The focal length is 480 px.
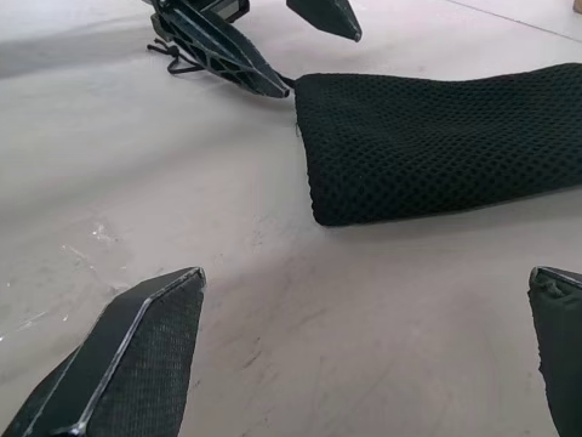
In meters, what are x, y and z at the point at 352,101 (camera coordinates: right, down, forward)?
(0.027, -0.051, 0.209)

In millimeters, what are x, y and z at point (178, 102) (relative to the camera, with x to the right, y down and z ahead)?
(-55, -57, 242)

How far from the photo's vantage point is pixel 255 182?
190 mm

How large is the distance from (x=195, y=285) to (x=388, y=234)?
83 millimetres

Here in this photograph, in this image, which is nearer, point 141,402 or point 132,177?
point 141,402

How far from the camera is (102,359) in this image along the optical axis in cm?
6.4

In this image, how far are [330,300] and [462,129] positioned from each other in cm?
9.3

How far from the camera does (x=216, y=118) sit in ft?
0.75

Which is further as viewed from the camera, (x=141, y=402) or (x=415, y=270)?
(x=415, y=270)

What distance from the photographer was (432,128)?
7.48 inches

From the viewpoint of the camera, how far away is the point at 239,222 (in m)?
0.17

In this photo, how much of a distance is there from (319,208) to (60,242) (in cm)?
9.1

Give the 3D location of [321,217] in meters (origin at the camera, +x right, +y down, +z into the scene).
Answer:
(0.011, 0.000, 0.166)

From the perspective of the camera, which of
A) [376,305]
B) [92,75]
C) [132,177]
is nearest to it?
[376,305]

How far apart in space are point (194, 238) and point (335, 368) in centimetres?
7.0

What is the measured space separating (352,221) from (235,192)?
48 millimetres

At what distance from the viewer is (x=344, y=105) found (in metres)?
0.20

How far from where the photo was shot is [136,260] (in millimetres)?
160

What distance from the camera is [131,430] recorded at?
6.4cm

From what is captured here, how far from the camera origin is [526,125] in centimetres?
18.4

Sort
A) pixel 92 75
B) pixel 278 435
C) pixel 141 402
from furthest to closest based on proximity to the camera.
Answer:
pixel 92 75, pixel 278 435, pixel 141 402
